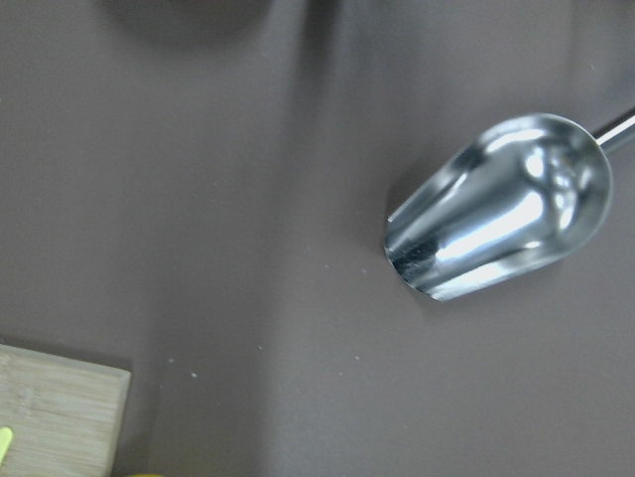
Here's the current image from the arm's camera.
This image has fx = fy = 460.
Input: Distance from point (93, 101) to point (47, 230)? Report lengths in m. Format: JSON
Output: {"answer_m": 0.099}
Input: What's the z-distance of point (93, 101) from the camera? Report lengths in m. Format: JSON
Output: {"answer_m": 0.334}
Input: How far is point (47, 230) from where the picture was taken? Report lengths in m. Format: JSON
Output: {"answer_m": 0.334}
